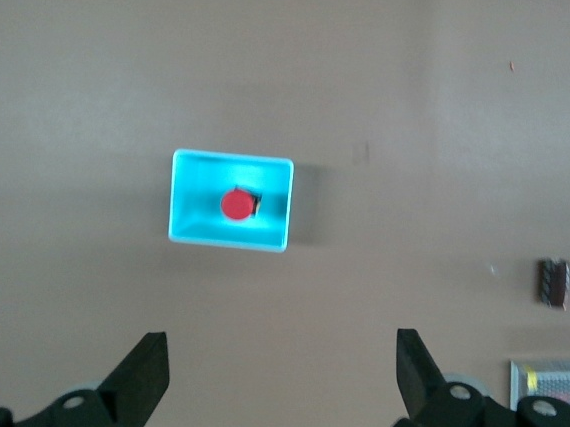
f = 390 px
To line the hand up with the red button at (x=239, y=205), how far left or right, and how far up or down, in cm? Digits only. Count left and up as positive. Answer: (+7.1, +2.3)
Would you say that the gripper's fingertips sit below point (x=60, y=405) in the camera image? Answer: No.
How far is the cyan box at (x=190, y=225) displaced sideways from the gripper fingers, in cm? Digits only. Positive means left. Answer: +14.6
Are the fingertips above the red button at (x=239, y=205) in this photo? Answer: No.
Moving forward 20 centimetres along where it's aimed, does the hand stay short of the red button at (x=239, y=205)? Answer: Yes.
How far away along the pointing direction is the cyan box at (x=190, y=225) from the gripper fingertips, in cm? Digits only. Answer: 34.3
